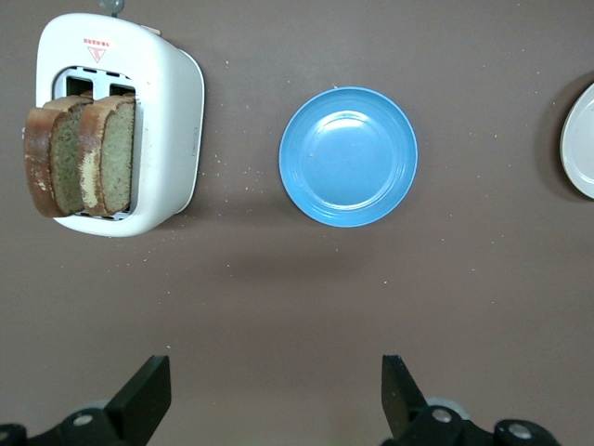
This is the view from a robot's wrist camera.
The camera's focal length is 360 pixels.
Prompt: Measure how far the spot at pixel x=416, y=129 and the spot at pixel x=434, y=153 are from each other. (Unit: cm) Tell me briefly.
Response: Around 4.7cm, point to point.

Prompt: Distance between the spot at pixel x=245, y=29 and the spot at pixel x=579, y=383 please
(Unit: cm) Tell me briefly.
Response: 82.6cm or so.

Prompt: In the actual world, the spot at pixel x=312, y=163 is how far from the spot at pixel x=327, y=255? (Unit: cm) Answer in a sentence.
Response: It comes to 15.0cm.

